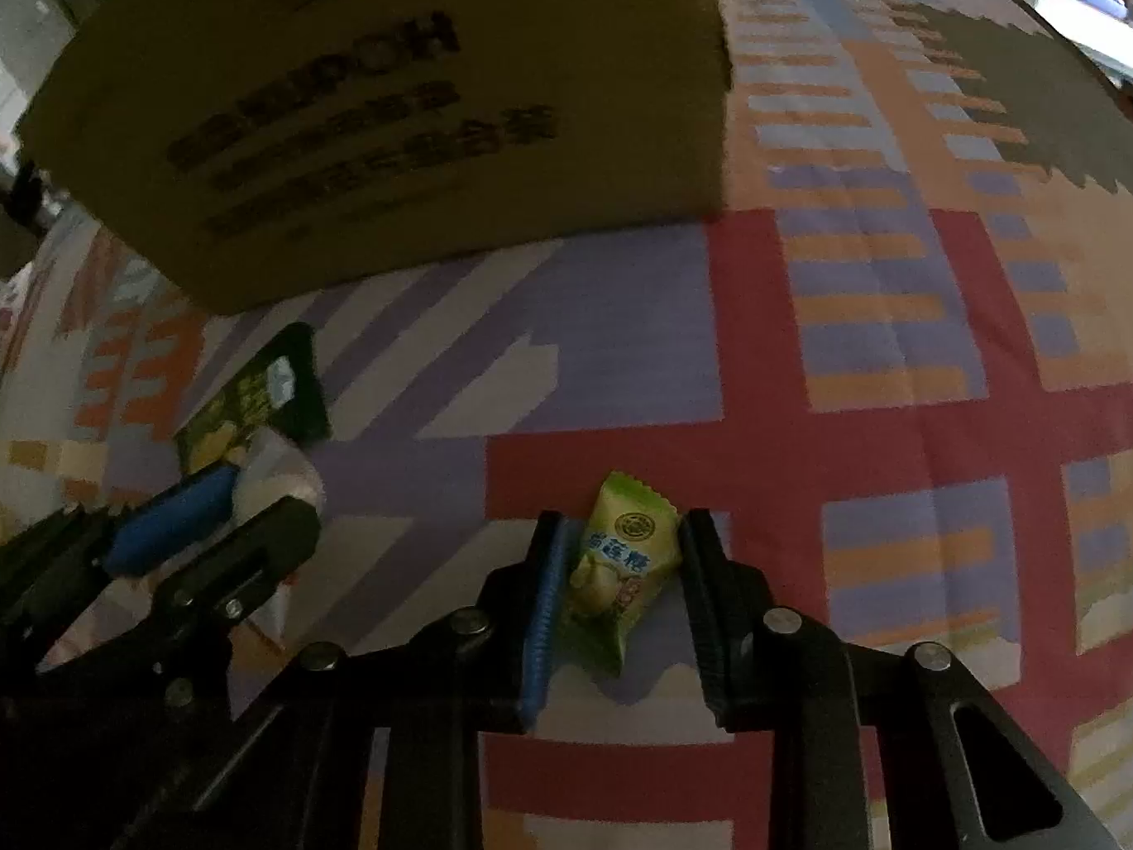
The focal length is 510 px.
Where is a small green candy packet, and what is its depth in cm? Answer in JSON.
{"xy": [617, 571], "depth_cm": 11.3}
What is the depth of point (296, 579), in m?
0.14
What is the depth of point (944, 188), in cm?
15.9
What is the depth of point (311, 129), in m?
0.10
